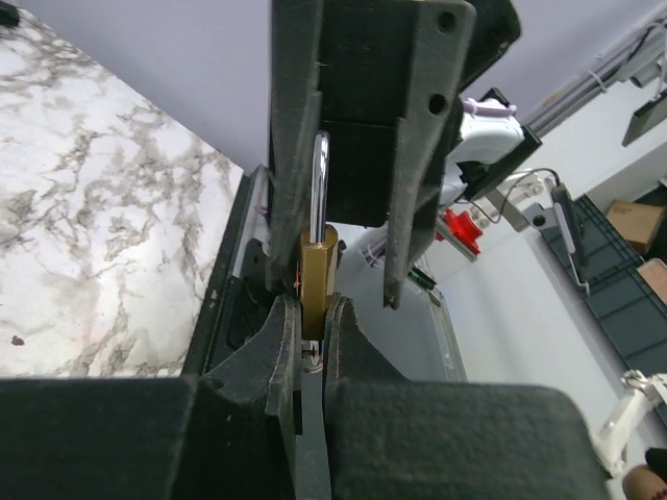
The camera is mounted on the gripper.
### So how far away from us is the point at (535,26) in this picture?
~62.4 centimeters

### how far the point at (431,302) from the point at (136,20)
~80.8 centimeters

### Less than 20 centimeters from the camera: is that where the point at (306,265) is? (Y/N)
Y

